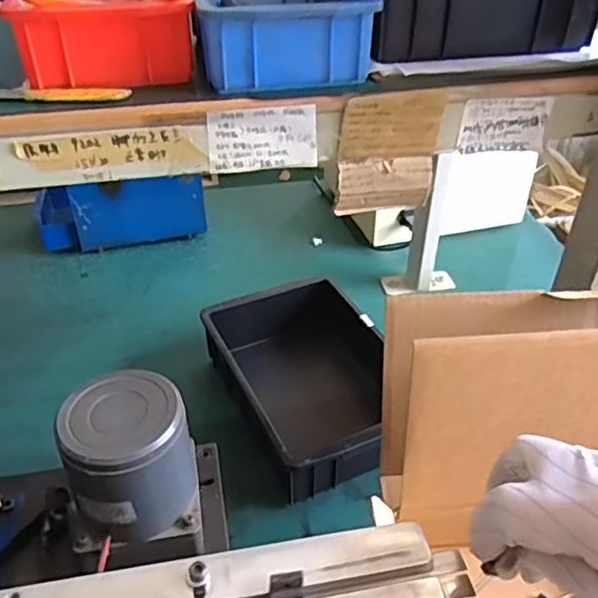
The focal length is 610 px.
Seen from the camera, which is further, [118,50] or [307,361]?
[307,361]

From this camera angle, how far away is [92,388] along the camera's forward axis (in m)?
0.390

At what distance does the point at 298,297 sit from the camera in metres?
0.865

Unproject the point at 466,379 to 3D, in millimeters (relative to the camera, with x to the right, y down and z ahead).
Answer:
(107, 51, 393)

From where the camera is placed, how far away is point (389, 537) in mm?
311

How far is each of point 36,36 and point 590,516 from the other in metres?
0.446

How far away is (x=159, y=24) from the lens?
44.0 centimetres

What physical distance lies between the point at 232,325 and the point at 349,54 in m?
0.456

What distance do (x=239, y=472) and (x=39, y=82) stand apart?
48.0 cm

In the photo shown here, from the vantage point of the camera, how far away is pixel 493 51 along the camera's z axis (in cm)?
50.5

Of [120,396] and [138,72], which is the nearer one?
[120,396]

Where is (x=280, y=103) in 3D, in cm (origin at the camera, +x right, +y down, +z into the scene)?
(-1.4, -14.6, 45.4)

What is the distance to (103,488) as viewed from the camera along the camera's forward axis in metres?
0.369

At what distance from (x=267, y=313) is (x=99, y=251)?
1.373ft

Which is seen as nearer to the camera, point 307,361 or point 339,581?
point 339,581

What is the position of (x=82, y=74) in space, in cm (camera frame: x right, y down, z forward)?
(-16.0, -16.5, 44.7)

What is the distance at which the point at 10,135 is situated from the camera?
0.432 metres

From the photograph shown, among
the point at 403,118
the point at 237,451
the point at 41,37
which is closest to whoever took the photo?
the point at 41,37

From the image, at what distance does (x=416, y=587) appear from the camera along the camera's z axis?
0.291 metres

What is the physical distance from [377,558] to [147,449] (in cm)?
14.6

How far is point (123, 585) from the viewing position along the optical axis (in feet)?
0.951

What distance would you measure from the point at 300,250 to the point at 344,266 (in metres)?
0.094

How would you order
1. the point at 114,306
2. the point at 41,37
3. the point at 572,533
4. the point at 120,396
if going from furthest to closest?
1. the point at 114,306
2. the point at 41,37
3. the point at 120,396
4. the point at 572,533
